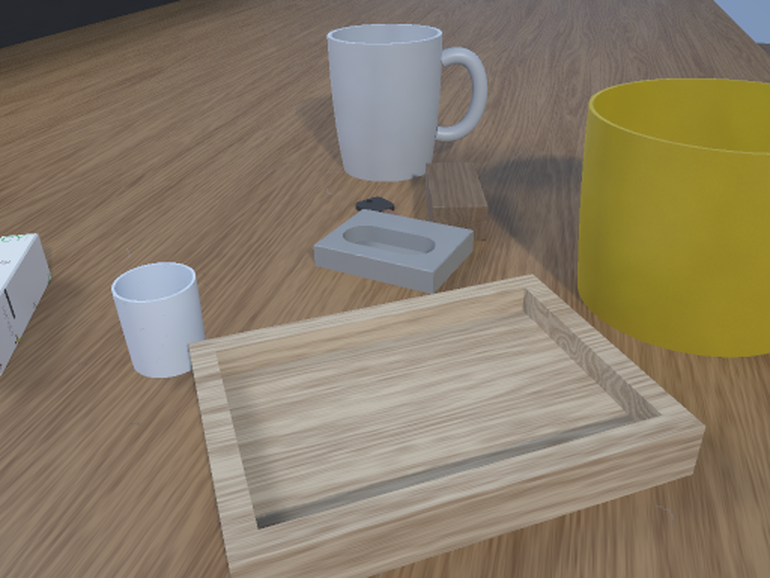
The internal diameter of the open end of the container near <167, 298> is 28 mm.
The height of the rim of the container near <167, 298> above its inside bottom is 29 mm.
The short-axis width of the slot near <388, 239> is 21 mm.
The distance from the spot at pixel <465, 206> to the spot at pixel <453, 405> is 144 mm.
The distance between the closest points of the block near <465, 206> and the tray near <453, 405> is 72 mm.
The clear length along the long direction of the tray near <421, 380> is 123 mm.
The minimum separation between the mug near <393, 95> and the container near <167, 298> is 184 mm.
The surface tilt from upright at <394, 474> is 90 deg.
